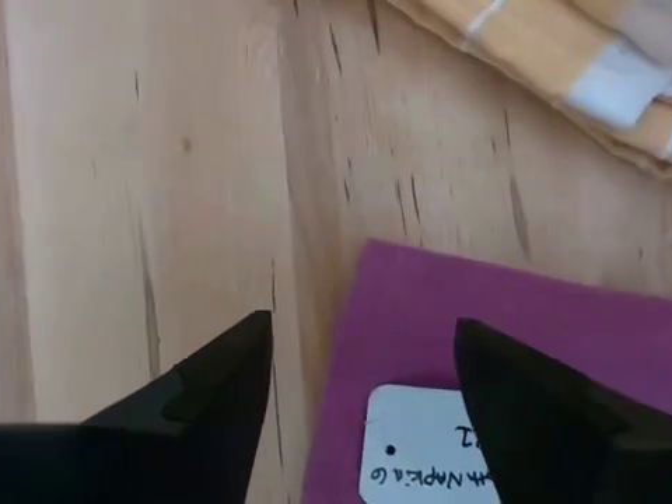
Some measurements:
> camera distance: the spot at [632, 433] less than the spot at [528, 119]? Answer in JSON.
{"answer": true}
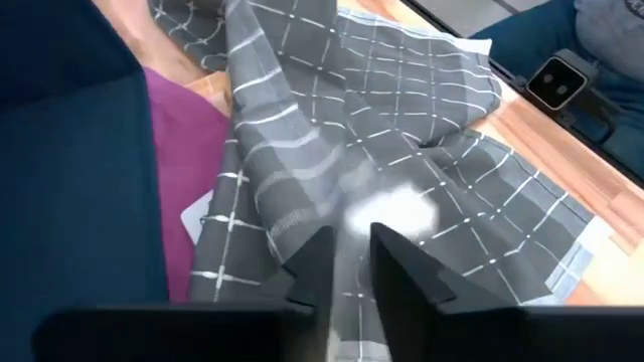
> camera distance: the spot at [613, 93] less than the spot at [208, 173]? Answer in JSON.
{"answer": false}
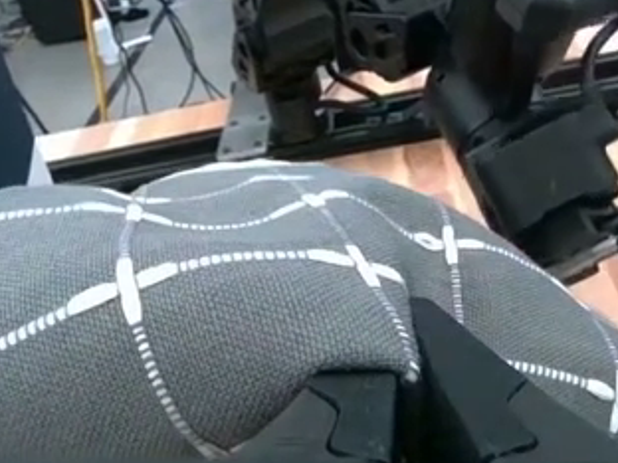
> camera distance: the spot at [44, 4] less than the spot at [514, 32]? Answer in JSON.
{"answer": false}
